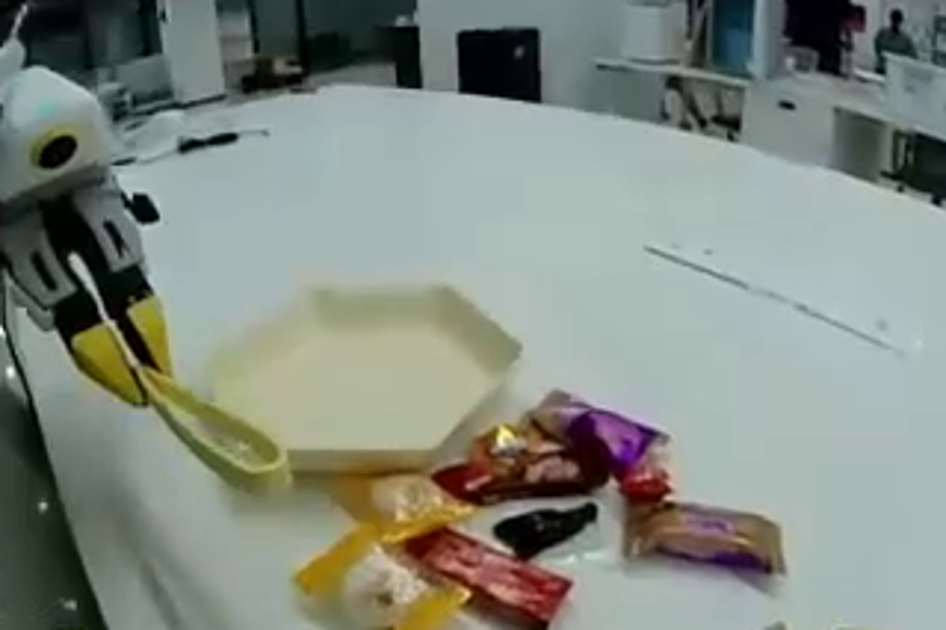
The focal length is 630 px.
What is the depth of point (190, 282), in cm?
61.2
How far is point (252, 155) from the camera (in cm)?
113.0
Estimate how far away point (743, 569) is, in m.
0.286
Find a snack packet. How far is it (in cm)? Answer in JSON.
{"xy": [663, 530], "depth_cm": 29.5}
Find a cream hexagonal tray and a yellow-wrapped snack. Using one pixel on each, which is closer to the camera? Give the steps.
Cream hexagonal tray: pixel (362, 377), depth ≈ 44.1 cm
Yellow-wrapped snack: pixel (394, 604), depth ≈ 26.3 cm
Depths: 26.3 < 44.1
Answer: yellow-wrapped snack
